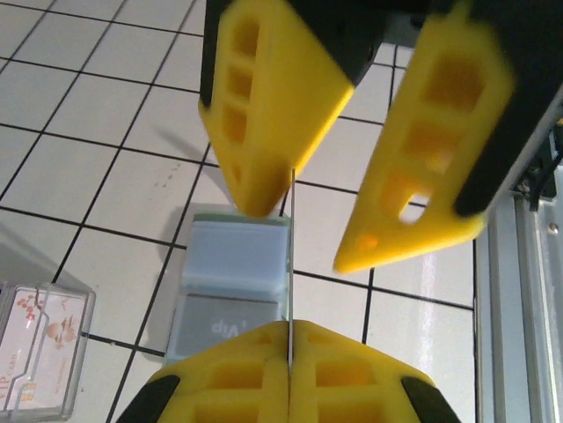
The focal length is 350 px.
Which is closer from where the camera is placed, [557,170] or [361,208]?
[361,208]

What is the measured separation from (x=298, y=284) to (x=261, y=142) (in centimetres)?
25.1

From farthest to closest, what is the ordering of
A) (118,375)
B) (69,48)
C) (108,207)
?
(69,48), (108,207), (118,375)

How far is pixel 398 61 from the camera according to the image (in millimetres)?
461

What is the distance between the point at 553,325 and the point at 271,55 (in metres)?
0.370

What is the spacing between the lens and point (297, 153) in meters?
0.117

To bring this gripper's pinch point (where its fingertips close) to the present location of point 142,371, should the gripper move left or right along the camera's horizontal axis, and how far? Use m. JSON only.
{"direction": "left", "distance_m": 0.121}

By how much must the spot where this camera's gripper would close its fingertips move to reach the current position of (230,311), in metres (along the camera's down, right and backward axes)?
(0.054, -0.046, -0.220)

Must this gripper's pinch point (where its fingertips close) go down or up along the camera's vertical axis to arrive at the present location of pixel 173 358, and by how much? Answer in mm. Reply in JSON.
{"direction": "down", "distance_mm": 90}

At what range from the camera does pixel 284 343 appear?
0.255 ft

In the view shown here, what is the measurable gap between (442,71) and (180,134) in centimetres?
37.8

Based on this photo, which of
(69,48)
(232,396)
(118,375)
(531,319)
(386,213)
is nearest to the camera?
(232,396)

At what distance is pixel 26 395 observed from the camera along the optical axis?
0.264 meters

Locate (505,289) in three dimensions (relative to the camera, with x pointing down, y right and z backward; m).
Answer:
(0.073, 0.217, -0.331)

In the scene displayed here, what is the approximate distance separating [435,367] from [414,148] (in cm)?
29.4

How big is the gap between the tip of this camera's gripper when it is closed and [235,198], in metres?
0.044

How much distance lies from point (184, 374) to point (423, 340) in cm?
30.1

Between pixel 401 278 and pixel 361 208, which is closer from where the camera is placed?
pixel 361 208

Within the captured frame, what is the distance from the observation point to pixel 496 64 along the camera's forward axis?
0.197ft

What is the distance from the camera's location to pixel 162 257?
0.345 m

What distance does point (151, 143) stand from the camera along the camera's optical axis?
403mm

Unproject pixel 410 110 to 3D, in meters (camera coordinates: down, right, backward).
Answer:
(-0.021, 0.026, -0.070)

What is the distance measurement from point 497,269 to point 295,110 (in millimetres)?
325

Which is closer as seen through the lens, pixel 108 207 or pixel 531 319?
pixel 531 319

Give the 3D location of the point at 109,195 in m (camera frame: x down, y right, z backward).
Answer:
(-0.020, -0.184, -0.374)

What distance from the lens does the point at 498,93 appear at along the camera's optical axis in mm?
61

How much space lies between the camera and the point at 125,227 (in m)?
0.358
